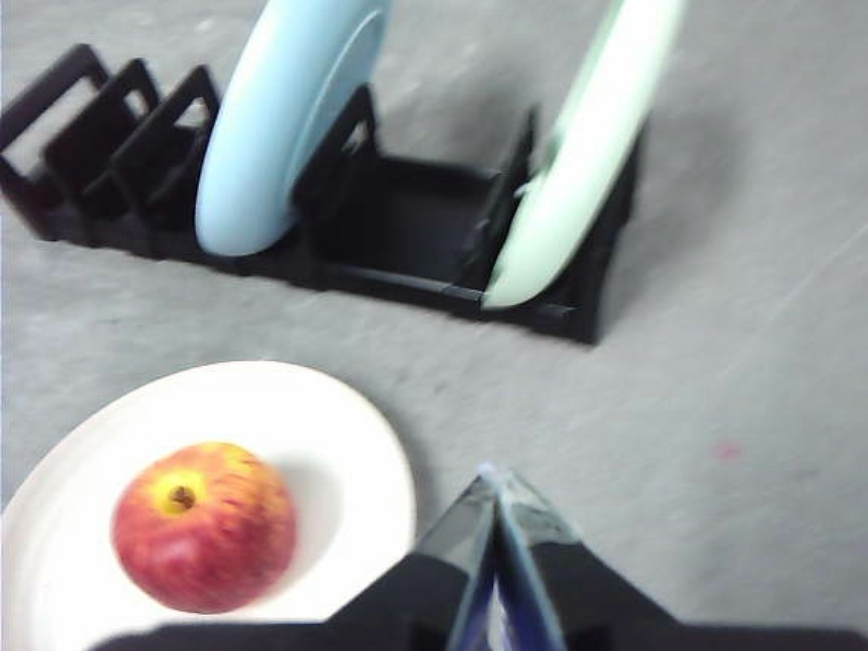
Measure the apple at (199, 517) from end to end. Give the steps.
True span ≈ 7.1 cm
Edge pixels: (168, 455), (243, 604)
Span in the image = sqrt((243 - 168)^2 + (604 - 455)^2) = 167 px
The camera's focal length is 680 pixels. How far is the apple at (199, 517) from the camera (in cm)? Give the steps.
Depth = focal length * true span / span in the image = 680 * 7.1 / 167 = 28.9 cm
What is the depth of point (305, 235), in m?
0.406
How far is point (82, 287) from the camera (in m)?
0.452
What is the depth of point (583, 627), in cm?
7.5
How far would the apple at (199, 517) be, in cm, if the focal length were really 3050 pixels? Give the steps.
Depth = focal length * true span / span in the image = 3050 * 7.1 / 167 = 129.7 cm
